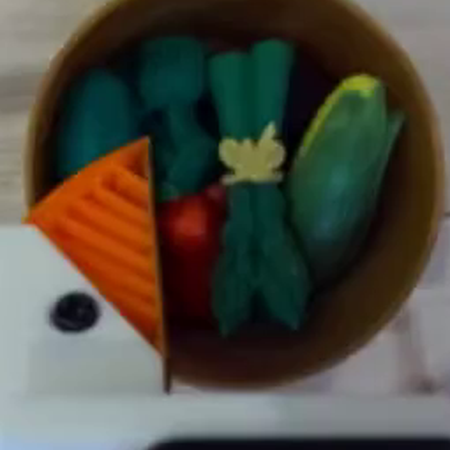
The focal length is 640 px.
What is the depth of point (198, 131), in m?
0.243
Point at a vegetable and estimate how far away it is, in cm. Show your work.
Pixel: (336, 173)
Edge pixels: (308, 261), (370, 75)
Size in the image = √((370 − 308)² + (261 − 75)²) = 196 px
Physical size ≈ 6.9 cm
Distance = focal length × physical size / size in the image = 640 × 6.9 / 196 = 22.5 cm
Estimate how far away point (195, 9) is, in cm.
24.7
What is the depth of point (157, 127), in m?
0.244
